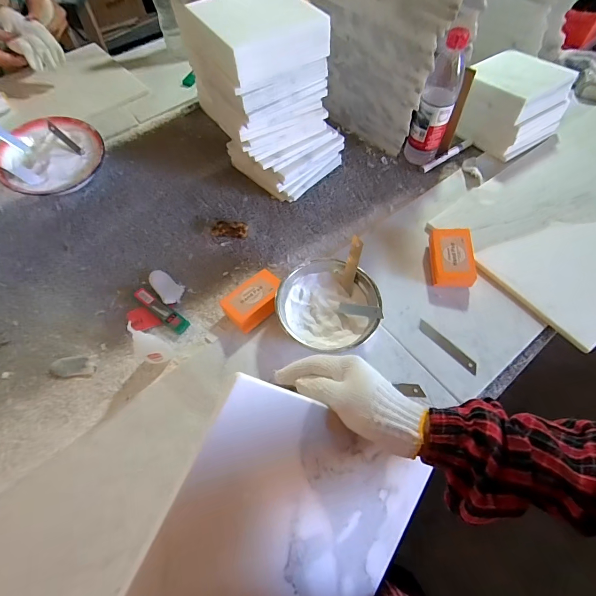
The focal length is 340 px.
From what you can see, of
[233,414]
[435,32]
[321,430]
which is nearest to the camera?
[233,414]

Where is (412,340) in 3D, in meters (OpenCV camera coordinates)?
(0.173, 0.063, 0.510)

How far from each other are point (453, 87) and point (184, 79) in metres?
0.625

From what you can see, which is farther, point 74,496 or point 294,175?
point 294,175

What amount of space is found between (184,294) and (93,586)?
376 millimetres

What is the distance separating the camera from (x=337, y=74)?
0.708m

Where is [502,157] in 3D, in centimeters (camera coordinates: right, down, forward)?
(42.6, -29.3, 70.9)

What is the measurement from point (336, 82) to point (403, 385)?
2.094 ft

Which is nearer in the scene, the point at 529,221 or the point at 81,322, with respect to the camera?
the point at 81,322

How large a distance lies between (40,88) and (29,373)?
2.431 feet

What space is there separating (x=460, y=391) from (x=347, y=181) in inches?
17.66

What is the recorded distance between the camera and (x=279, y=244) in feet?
2.012

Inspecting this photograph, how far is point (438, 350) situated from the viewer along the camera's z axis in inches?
19.58

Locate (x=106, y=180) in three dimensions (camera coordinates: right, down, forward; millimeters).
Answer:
(-394, -241, 698)

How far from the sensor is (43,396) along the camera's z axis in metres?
0.483

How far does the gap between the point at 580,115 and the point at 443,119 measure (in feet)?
1.246

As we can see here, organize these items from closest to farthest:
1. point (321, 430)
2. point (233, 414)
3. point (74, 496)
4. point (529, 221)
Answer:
point (233, 414)
point (321, 430)
point (74, 496)
point (529, 221)

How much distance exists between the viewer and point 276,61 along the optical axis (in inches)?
19.14

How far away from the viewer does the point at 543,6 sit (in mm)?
734

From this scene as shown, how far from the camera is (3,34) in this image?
2.511ft

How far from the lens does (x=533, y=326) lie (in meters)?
0.511

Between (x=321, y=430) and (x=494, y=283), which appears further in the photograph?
(x=494, y=283)

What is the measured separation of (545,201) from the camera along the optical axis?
2.051 feet
